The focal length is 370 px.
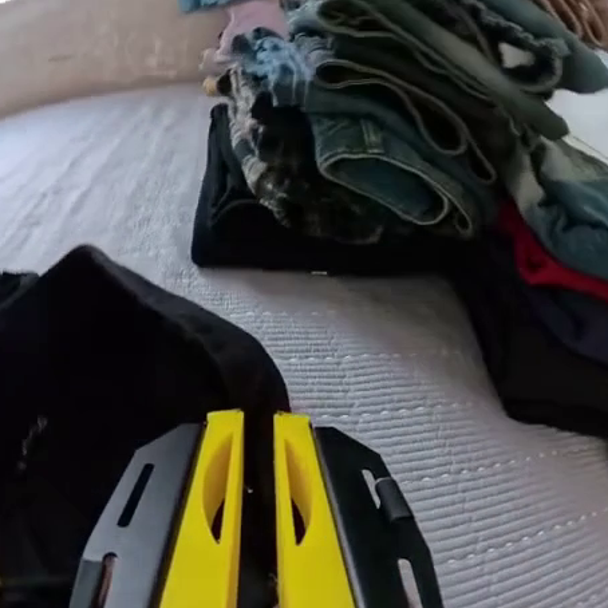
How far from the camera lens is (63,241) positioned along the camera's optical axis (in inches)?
20.33

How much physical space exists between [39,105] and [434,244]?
1.996 meters

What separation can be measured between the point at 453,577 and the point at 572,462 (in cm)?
18.7

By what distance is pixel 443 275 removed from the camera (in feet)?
1.671

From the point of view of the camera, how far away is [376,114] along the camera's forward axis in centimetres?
29.8

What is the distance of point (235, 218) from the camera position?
436 millimetres

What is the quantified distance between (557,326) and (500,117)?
0.600 feet

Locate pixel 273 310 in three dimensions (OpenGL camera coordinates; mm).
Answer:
(-33, -6, -415)

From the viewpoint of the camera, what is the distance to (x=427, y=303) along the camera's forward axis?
1.504ft

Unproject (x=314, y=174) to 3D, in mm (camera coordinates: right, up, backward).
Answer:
(12, 131, -380)

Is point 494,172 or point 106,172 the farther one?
point 106,172

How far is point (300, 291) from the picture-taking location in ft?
1.463

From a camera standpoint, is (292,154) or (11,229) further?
(11,229)

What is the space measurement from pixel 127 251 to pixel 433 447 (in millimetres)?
452

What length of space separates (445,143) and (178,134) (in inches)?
32.52

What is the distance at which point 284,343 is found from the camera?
14.79 inches

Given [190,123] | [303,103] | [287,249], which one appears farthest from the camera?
[190,123]

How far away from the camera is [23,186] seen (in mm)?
708

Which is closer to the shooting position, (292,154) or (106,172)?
(292,154)

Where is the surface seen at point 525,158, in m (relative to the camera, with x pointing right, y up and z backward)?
(0.216, 0.154, -0.335)

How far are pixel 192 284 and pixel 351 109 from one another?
26.1 centimetres

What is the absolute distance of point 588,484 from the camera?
0.280 m

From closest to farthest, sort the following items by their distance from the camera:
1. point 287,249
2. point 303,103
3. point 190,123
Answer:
point 303,103
point 287,249
point 190,123
